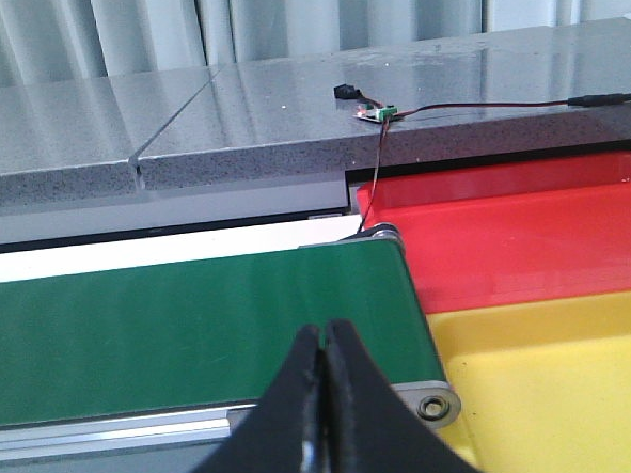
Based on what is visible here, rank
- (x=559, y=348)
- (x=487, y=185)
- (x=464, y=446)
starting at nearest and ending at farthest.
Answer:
(x=464, y=446) < (x=559, y=348) < (x=487, y=185)

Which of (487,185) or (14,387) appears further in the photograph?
(487,185)

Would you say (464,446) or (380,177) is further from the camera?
(380,177)

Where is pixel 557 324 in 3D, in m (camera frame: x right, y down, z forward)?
(0.168, 0.060, 0.368)

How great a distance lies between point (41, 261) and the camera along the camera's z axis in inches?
23.41

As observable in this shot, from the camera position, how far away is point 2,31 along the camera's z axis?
113.3 centimetres

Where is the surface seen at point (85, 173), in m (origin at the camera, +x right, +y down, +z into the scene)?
(-0.244, -0.067, 0.563)

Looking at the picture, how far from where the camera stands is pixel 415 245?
52.1cm

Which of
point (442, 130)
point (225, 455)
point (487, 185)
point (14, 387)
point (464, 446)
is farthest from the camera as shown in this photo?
point (487, 185)

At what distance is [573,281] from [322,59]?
71.7 cm

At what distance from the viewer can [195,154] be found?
0.56 meters

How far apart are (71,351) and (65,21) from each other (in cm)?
102.2

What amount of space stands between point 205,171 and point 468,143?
0.924ft

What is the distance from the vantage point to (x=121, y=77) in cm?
107.3

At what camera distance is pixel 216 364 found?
0.29m

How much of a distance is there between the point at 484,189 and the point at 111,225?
42.7cm

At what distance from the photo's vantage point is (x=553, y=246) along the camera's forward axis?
49.1cm

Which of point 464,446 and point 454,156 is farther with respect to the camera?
point 454,156

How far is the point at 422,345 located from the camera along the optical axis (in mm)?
285

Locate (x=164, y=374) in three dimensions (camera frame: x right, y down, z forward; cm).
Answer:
(-8.2, 7.5, 29.1)

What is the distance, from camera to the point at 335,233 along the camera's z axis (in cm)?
57.0

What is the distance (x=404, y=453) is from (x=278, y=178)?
52.1 centimetres

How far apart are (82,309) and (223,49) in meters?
0.89
